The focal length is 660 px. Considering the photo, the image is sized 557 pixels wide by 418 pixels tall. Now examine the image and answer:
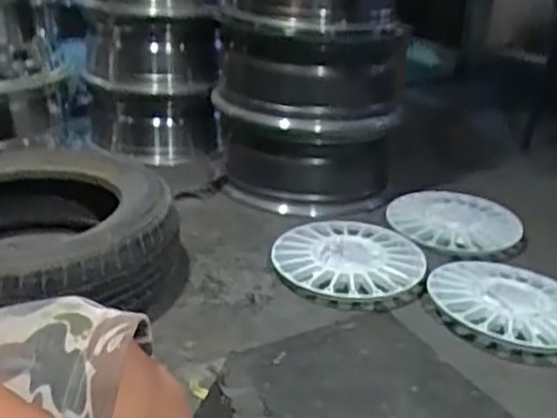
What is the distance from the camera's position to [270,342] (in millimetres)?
1161

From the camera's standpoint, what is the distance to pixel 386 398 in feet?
3.377

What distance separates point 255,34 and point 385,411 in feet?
3.347

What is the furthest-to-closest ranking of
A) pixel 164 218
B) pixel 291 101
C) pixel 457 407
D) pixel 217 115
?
1. pixel 217 115
2. pixel 291 101
3. pixel 164 218
4. pixel 457 407

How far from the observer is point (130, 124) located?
7.088ft

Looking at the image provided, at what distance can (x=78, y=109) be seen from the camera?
2233 millimetres

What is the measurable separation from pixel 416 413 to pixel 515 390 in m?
0.172

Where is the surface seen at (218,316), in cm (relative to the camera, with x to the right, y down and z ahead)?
(-11.2, 20.1, 124.2)

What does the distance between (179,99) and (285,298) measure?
0.948 m

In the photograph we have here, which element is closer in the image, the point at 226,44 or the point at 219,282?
the point at 219,282

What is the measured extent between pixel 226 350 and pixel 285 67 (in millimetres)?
704

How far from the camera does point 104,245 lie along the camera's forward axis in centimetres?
119.8

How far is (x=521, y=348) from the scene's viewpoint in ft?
3.713

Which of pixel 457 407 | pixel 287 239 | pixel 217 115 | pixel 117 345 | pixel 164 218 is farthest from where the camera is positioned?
pixel 217 115

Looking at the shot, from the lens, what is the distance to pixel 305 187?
1.755 metres

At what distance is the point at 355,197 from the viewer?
171.0 centimetres

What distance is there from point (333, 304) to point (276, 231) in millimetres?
370

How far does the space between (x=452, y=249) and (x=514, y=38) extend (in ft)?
4.818

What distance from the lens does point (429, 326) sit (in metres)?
1.252

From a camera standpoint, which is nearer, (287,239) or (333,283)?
(333,283)

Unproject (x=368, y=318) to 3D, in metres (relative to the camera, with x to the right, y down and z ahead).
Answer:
(0.170, 0.206, 1.241)

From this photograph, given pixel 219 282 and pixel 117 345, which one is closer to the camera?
pixel 117 345

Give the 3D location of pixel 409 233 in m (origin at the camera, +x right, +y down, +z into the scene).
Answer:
(0.307, 0.057, 1.539)
